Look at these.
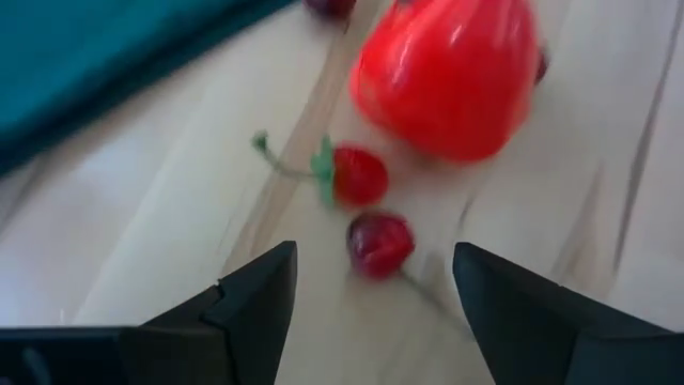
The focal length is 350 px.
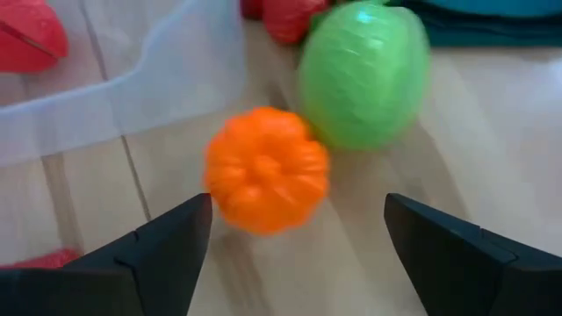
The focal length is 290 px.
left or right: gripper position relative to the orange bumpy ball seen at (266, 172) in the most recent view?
Right
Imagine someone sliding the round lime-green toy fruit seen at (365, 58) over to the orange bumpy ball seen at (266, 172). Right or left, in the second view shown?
Left
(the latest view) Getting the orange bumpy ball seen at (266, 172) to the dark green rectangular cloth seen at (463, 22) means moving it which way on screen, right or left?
Right
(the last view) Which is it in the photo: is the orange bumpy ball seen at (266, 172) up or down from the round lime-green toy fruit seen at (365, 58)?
Down
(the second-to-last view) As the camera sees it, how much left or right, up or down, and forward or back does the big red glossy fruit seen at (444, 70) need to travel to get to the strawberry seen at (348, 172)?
Left 1 in; down 1 in; forward 1 in
